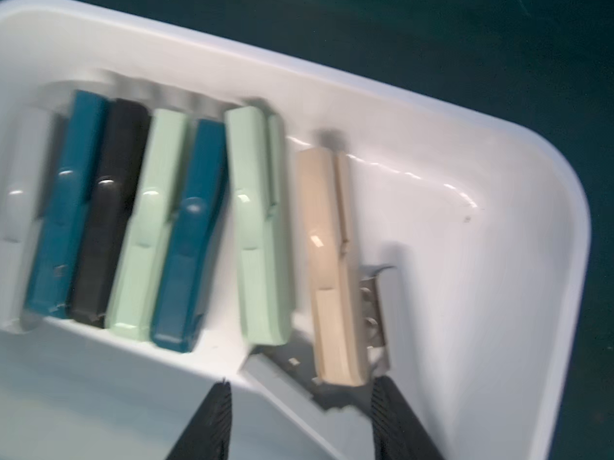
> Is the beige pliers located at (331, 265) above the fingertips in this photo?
Yes.
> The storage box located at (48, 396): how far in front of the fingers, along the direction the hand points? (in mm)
Estimated 85 millimeters.
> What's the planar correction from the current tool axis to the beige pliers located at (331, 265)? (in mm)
Aligning the claw with the beige pliers located at (331, 265) in the gripper's frame takes 23 millimeters right and 25 millimeters down.
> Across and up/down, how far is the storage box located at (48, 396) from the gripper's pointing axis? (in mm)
In the gripper frame, pointing the fingers straight at the storage box located at (48, 396) calls for a shift of 165 millimeters left and 107 millimeters down.
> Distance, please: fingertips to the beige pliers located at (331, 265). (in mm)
The beige pliers located at (331, 265) are 117 millimeters away.
